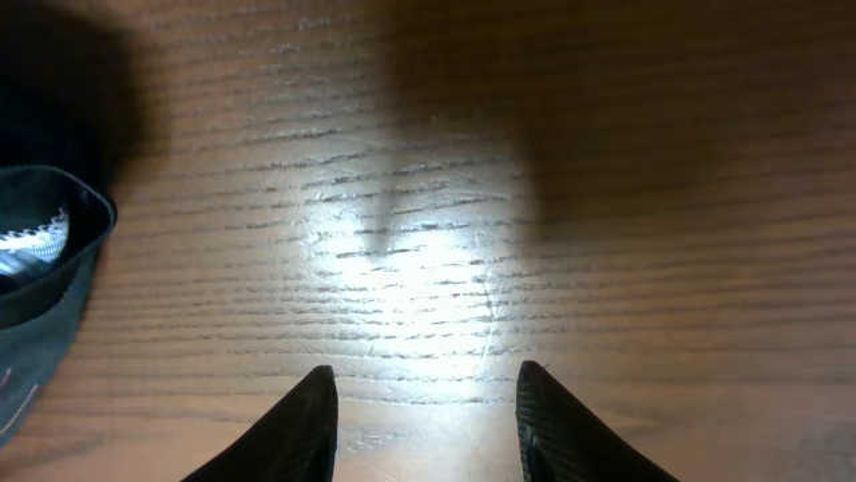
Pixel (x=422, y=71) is 0.0 cm above the table.
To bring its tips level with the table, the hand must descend 3.2 cm.
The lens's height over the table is 9.9 cm.
